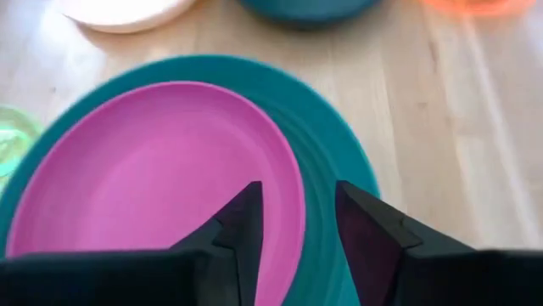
Prompt: Which is closest to the camera between point 59,224 and point 91,20? Answer in a sentence.
Response: That's point 59,224.

Prompt: How far is point 519,237 from me, looking through this camera? Tell me briefly.
Response: Maybe 194 mm.

Prompt: What's the range from the camera to point 434,50? Answer in a sentence.
Response: The depth is 257 mm.

Prompt: Please identify which of point 488,22 and point 438,127 is nearest the camera. Answer in a sentence.
Response: Point 438,127 is nearer the lens.

Prompt: How far away from the viewer does point 212,127 sit? Answer in a sentence.
Response: It's roughly 195 mm from the lens.

Prompt: What's the as-the-crow-flies distance from point 438,127 to point 59,224? Answer in a sentence.
Response: They're about 290 mm apart.

